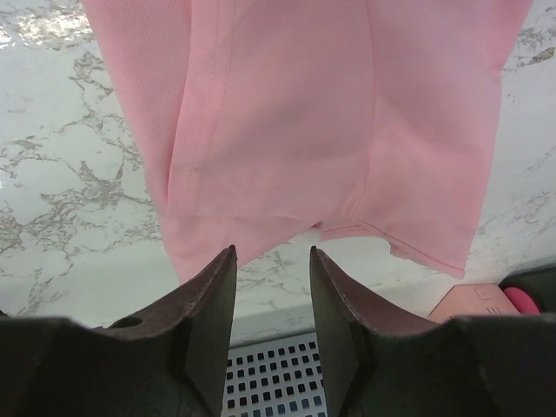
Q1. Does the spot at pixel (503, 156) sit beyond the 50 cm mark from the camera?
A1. no

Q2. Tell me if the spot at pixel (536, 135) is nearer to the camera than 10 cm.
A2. no

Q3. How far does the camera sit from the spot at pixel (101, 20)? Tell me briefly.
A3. Roughly 14.1 cm from the viewpoint.

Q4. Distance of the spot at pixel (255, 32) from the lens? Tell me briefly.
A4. Looks like 15.9 cm.

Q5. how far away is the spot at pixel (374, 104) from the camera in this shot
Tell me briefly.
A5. Roughly 19.1 cm from the viewpoint.

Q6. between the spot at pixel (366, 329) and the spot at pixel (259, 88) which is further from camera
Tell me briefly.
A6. The spot at pixel (259, 88) is the farther one.

